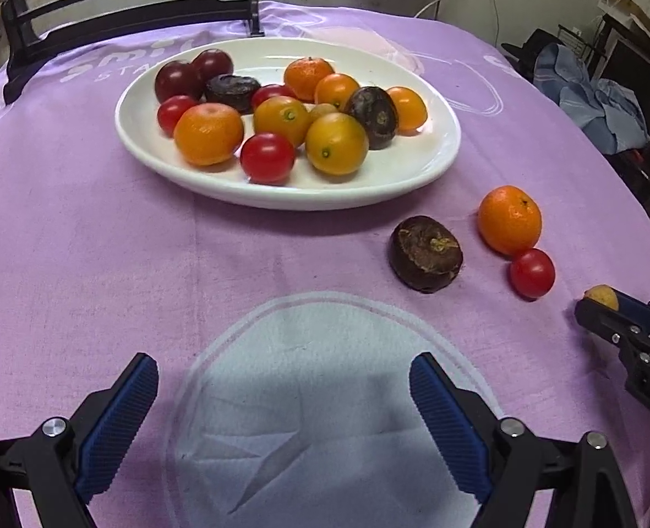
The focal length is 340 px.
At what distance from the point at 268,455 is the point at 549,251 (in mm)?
229

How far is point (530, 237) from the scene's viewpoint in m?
0.18

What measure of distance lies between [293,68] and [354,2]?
3.032ft

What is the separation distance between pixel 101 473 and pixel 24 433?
95 mm

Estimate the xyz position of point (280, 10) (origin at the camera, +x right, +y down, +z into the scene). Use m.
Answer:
(-0.056, -0.404, 0.427)

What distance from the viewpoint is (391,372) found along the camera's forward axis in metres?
0.15

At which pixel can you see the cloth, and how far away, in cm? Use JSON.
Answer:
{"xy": [332, 455], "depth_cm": 12.4}

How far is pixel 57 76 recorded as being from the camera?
0.928ft

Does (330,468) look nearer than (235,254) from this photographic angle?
Yes

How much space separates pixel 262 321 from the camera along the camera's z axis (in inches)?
6.05

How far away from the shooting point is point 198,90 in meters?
0.22

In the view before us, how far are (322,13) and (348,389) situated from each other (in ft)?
1.73

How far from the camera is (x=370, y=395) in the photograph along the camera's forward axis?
0.14 metres

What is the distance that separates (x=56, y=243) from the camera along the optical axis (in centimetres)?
15.6

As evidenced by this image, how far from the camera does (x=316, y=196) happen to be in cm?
15.3

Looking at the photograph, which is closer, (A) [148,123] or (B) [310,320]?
(B) [310,320]

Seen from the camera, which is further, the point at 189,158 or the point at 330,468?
the point at 189,158

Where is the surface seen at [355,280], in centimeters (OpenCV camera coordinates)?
(1.6, 0.8, 17.4)
